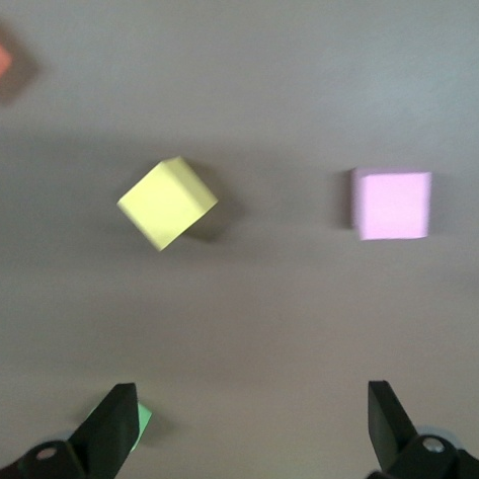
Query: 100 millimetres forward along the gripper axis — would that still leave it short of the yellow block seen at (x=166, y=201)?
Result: Yep.
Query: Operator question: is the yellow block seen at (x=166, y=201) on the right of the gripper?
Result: Nope.
